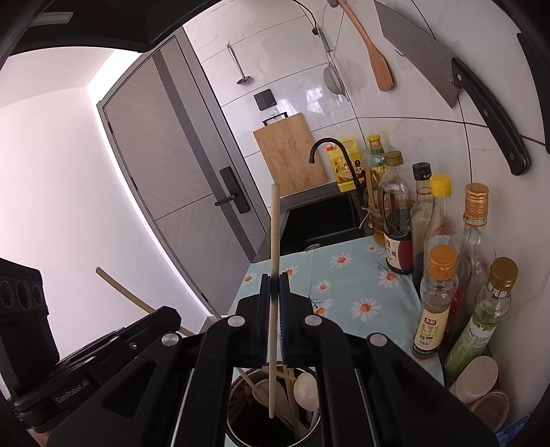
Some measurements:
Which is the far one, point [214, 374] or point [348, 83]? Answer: point [348, 83]
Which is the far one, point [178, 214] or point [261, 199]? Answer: point [178, 214]
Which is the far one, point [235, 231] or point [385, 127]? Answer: point [235, 231]
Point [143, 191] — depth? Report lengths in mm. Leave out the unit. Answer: 1305
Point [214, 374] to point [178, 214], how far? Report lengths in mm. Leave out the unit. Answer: 1441
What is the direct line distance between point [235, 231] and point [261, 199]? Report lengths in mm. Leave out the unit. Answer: 290
